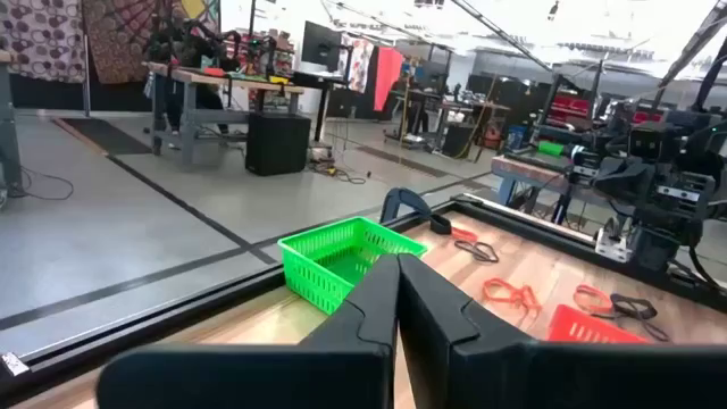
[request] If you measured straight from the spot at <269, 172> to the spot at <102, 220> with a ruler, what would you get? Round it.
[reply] Roughly 1.6 m.
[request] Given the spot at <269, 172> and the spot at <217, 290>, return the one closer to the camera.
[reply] The spot at <217, 290>.
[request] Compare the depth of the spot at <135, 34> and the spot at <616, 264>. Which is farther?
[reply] The spot at <135, 34>.
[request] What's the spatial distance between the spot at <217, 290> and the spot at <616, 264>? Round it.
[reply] Roughly 0.7 m.
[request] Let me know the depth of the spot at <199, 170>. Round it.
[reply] Roughly 3.4 m.
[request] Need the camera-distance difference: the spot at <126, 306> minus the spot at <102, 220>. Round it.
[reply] Roughly -0.6 m.
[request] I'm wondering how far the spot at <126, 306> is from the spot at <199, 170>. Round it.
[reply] Roughly 2.0 m.
